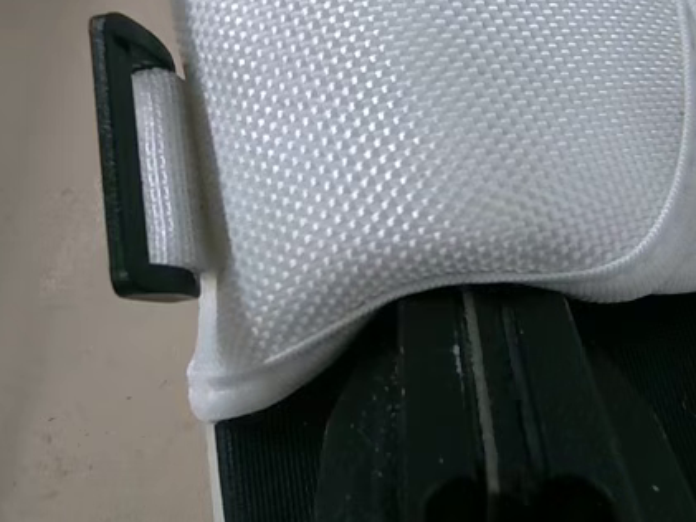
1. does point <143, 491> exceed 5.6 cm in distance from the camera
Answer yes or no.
yes
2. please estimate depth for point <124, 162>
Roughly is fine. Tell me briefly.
The camera sees point <124, 162> at a depth of 8 cm.
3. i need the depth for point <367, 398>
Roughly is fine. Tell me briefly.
Judging by eye, point <367, 398> is 7 cm from the camera.
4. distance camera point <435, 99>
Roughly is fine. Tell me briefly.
Measured from the camera, point <435, 99> is 7 cm away.
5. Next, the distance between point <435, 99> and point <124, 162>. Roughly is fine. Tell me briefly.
The distance separating point <435, 99> and point <124, 162> is roughly 4 cm.
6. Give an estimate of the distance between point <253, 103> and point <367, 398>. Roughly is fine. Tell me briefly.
Point <253, 103> and point <367, 398> sit about 4 cm from each other.
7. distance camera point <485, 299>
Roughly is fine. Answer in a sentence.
From the viewpoint of this photo, point <485, 299> is 7 cm away.
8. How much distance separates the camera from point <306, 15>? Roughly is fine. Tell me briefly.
From the lens, point <306, 15> is about 8 cm away.
